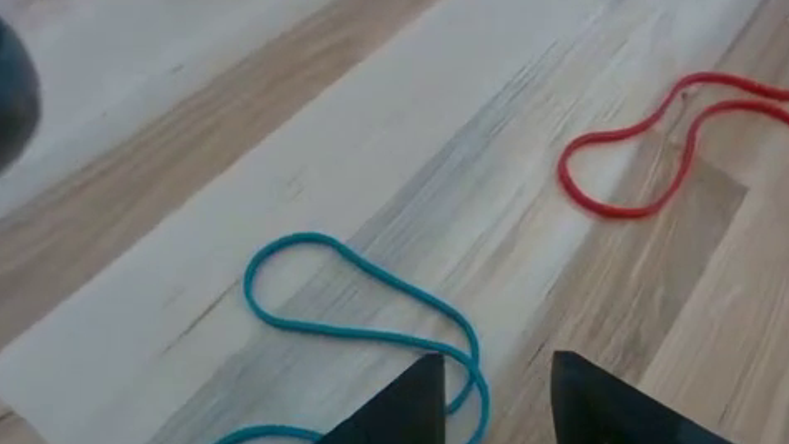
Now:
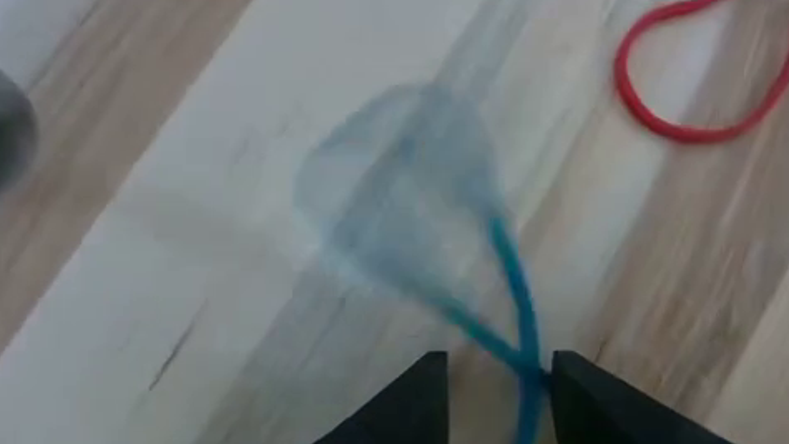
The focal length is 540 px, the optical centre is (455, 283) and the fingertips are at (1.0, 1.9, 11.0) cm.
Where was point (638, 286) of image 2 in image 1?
[570, 308]
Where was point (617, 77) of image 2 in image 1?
[559, 172]
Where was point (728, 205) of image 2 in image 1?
[637, 260]
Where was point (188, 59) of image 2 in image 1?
[261, 127]
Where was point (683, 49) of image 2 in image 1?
[606, 160]
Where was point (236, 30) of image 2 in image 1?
[299, 115]
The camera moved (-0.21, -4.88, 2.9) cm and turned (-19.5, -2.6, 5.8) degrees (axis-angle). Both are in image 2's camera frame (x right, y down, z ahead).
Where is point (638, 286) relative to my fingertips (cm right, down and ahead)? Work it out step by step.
In image 1: (570, 308)
Lens distortion: small
Corrected for the turn = (570, 308) rotated by (19.5, 2.6, -5.8) degrees = (595, 105)
Parallax in y = 105 - 286 = -181 px
Pixels from centre = 105 - 283 = -178 px
Depth = (focal length * move down - pixels from centre * move ahead) / parallax = (540 * (-4.88) - (-178) * 2.9) / (-181) = (-2635.2 - (-516.2)) / (-181) = -2119 / (-181) = 11.7 cm
Right of the camera = (x - centre x) * depth / focal length = (638 - 455) * 11.7 / 540 = 4.0 cm
Down from the camera = (y - centre y) * depth / focal length = (286 - 283) * 11.7 / 540 = 0.1 cm
Offset = (right, down, depth) - fingertips = (4.0, 0.1, 11.7) - (1.0, 1.9, 11.0) = (3.0, -1.8, 0.7) cm
If I closed now, would that point be between the fingertips? maybe
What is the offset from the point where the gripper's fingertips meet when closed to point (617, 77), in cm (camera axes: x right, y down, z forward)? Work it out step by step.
In image 1: (559, 172)
Lens distortion: small
Corrected for the turn = (559, 172) rotated by (19.5, 2.6, -5.8) degrees = (578, -59)
Parallax in y = -59 - 77 = -136 px
Pixels from centre = -59 - 283 = -342 px
Depth = (focal length * move down - pixels from centre * move ahead) / parallax = (540 * (-4.88) - (-342) * 2.9) / (-136) = (-2635.2 - (-991.8)) / (-136) = -1643.4 / (-136) = 12.1 cm
Right of the camera = (x - centre x) * depth / focal length = (617 - 455) * 12.1 / 540 = 3.6 cm
Down from the camera = (y - centre y) * depth / focal length = (77 - 283) * 12.1 / 540 = -4.6 cm
Offset = (right, down, depth) - fingertips = (3.6, -4.6, 12.1) - (1.0, 1.9, 11.0) = (2.6, -6.5, 1.1) cm
If I closed now, would that point be between the fingertips? no
